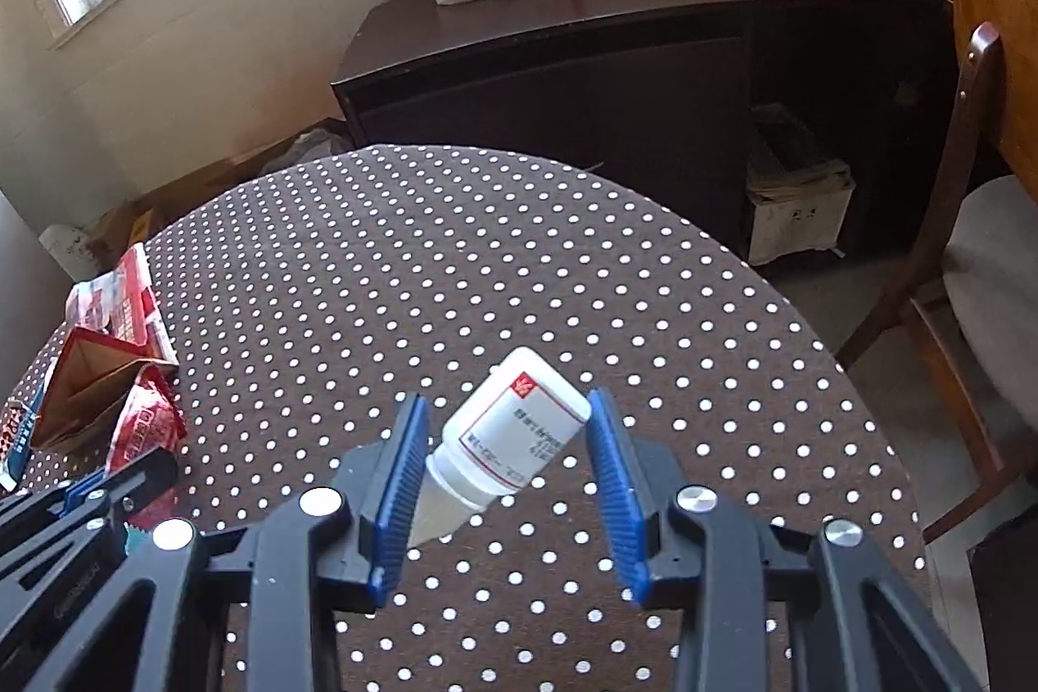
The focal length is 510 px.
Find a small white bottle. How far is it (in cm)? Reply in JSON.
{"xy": [524, 412], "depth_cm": 10.7}
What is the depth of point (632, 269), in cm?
20.0
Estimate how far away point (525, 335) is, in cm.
19.1
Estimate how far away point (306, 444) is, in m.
0.179
